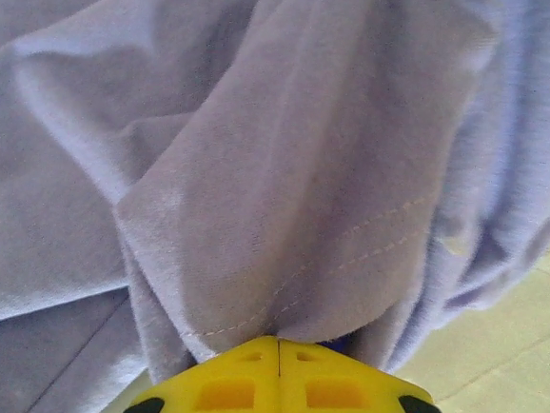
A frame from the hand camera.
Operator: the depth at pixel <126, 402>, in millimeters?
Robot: 115
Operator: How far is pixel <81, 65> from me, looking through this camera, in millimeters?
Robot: 112
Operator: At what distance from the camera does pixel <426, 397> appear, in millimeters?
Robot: 63
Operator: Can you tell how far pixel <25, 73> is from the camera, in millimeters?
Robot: 107
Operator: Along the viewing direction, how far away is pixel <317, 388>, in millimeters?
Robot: 69
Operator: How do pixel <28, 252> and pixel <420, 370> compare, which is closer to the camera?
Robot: pixel <28, 252>
